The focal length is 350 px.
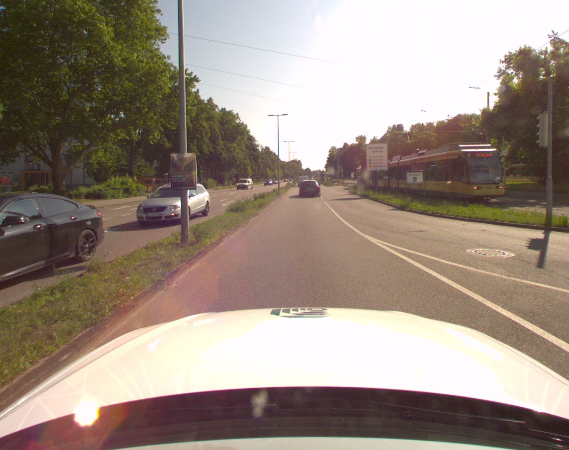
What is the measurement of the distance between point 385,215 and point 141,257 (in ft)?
33.5

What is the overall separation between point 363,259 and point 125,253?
201 inches

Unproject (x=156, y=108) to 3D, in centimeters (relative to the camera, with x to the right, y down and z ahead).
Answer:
(-1229, -1103, 3247)

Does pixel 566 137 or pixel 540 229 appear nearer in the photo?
pixel 540 229

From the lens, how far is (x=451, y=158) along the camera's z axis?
19.8 meters

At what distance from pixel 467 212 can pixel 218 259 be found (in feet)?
33.9

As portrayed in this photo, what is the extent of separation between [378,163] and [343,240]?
2348cm

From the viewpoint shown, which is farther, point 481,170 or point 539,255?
point 481,170

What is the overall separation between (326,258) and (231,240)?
3.09 meters

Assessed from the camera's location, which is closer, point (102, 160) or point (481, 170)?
point (481, 170)

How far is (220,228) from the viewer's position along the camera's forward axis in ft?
33.3

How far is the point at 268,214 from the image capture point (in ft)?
51.1

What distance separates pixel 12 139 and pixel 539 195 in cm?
3866

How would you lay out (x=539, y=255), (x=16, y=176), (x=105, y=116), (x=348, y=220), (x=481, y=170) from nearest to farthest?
(x=539, y=255) < (x=348, y=220) < (x=481, y=170) < (x=105, y=116) < (x=16, y=176)

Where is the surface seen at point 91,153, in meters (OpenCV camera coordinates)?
(-20.83, -7.62, 37.33)

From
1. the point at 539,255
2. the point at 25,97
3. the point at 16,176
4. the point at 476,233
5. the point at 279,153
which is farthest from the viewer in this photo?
the point at 16,176

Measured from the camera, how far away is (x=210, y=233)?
8.30 meters

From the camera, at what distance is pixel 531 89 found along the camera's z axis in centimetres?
3108

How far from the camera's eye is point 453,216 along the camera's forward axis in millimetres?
13250

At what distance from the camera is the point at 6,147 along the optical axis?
28813mm

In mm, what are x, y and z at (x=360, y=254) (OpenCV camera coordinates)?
(1509, 561, 6940)

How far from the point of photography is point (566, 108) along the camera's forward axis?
2803 cm

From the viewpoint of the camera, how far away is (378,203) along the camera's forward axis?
835 inches
